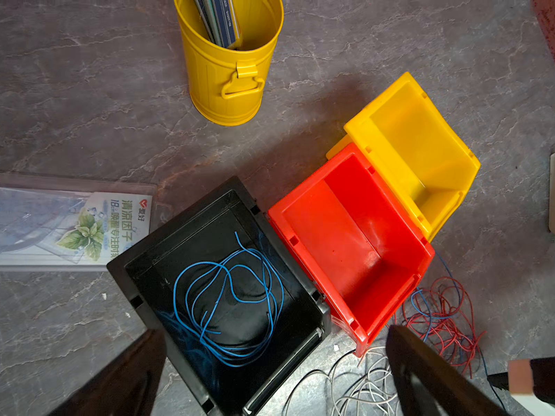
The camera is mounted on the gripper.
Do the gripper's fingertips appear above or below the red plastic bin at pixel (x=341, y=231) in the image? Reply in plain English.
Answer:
The gripper's fingertips appear below the red plastic bin at pixel (x=341, y=231) in the image.
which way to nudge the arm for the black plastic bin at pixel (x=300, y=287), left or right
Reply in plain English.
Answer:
Hmm, right.
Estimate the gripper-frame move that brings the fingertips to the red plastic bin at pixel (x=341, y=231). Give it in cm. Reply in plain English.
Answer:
The TCP reaches the red plastic bin at pixel (x=341, y=231) after a tool-frame translation of 8.6 cm to the right, 7.8 cm down and 19.8 cm forward.
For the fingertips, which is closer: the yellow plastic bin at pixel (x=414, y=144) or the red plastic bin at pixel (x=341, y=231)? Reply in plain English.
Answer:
Closer one's the red plastic bin.
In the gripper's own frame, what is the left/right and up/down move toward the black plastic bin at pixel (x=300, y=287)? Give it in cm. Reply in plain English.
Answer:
The alignment correction needed for the black plastic bin at pixel (x=300, y=287) in the tool frame is 2.2 cm to the right and 7.0 cm down.
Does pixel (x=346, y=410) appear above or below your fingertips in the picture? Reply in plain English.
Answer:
Pixel (x=346, y=410) appears below the fingertips in the picture.
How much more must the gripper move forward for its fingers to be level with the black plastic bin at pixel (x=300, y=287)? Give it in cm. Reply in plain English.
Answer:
The black plastic bin at pixel (x=300, y=287) is 9.7 cm ahead.
